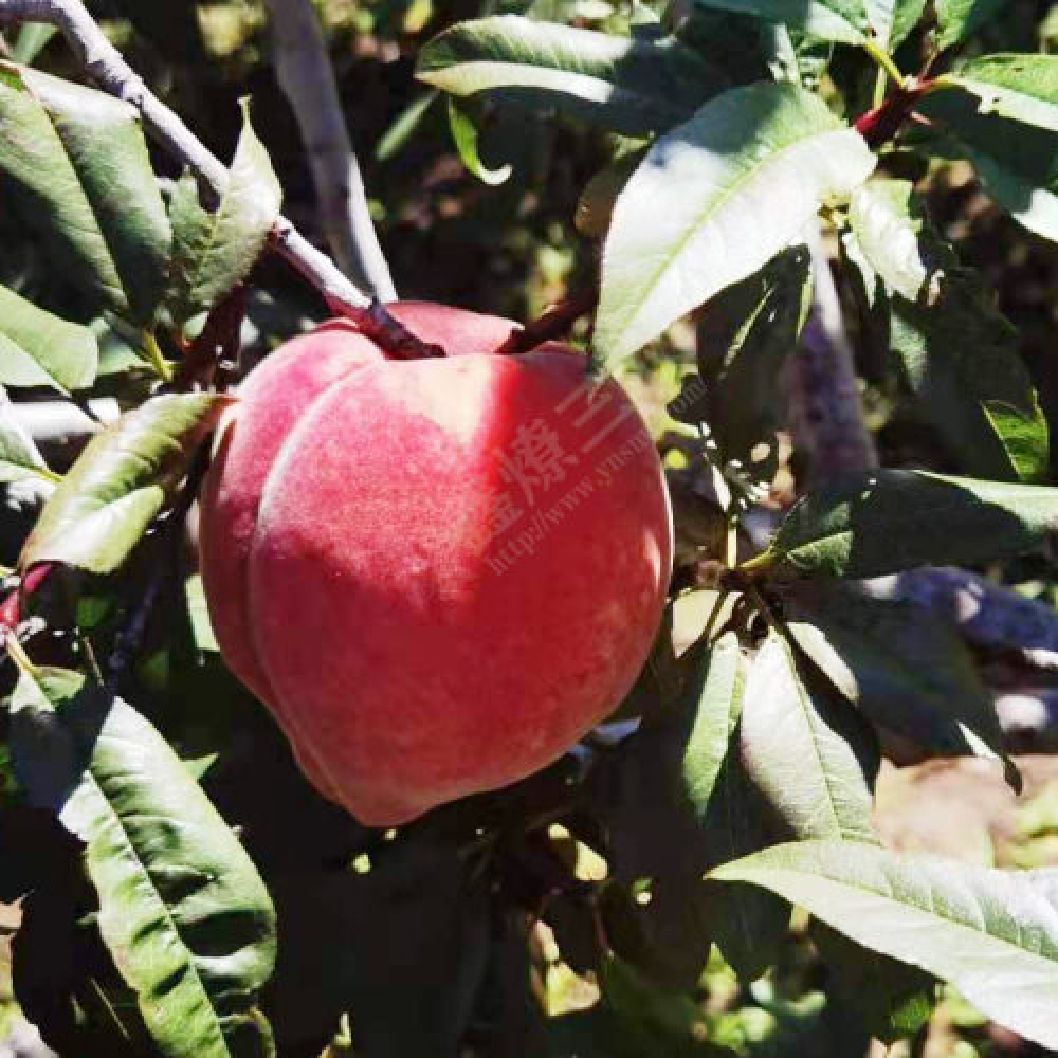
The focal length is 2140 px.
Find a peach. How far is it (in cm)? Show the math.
Position in the image: (434, 557)
Endpoints: (430, 307), (434, 803)
Size in the image = sqrt((434 - 430)^2 + (803 - 307)^2) = 496 px
Physical size ≈ 8.4 cm
Depth = focal length * physical size / size in the image = 2140 * 8.4 / 496 = 36.2 cm
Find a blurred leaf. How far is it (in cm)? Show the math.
Position in the image: (572, 73)
Endpoints: (424, 49), (720, 89)
Size in the image = sqrt((720 - 424)^2 + (89 - 49)^2) = 299 px
Physical size ≈ 5.5 cm
Depth = focal length * physical size / size in the image = 2140 * 5.5 / 299 = 39.4 cm
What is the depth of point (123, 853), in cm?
35.6
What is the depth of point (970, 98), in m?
0.384
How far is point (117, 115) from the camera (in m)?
0.382
